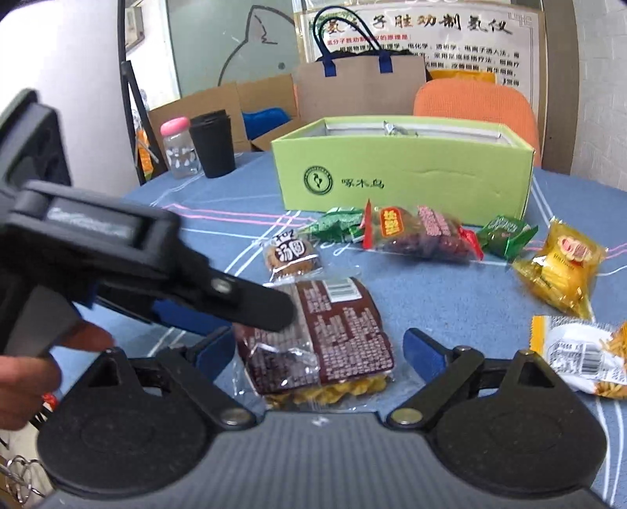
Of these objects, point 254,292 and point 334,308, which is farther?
point 334,308

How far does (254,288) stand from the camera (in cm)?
12.0

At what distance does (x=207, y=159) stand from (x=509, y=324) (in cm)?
54.1

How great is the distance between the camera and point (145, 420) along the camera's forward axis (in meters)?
0.05

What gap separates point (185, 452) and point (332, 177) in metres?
0.30

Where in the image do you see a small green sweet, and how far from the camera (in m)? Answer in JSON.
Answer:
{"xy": [505, 231], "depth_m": 0.214}

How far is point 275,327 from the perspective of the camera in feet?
0.41

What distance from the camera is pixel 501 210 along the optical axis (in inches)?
9.97

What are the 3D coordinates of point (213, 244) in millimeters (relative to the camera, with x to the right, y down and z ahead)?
(-123, -19, 314)

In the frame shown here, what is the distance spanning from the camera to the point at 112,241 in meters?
0.07

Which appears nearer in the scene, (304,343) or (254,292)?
(254,292)

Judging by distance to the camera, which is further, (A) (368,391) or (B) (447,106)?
(B) (447,106)

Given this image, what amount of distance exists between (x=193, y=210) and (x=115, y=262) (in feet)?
1.18

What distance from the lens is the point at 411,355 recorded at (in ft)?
0.39

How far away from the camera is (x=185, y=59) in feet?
3.94

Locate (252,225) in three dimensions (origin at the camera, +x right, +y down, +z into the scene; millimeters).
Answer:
(-83, -42, 338)

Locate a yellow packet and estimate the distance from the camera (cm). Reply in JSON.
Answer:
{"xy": [556, 266], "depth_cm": 16.4}

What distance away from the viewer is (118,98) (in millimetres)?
608

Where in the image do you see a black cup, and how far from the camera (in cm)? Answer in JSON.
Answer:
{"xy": [213, 144], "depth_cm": 48.9}

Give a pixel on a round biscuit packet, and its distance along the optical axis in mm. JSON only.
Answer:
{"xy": [292, 255], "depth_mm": 233}

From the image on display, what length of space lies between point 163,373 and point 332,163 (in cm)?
27.1

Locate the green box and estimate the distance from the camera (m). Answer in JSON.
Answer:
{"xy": [403, 172], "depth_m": 0.275}

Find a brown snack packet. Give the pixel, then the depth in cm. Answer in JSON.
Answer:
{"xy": [325, 336], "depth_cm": 14.5}
